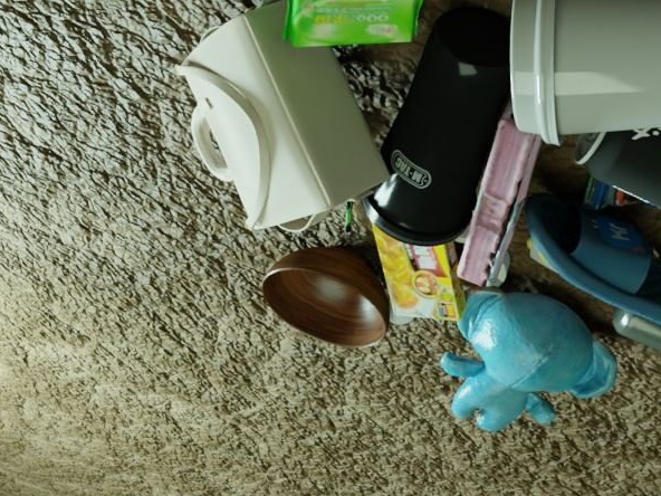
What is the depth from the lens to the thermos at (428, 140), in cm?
86.8
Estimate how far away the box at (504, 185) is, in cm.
88.4
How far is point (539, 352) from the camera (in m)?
1.03
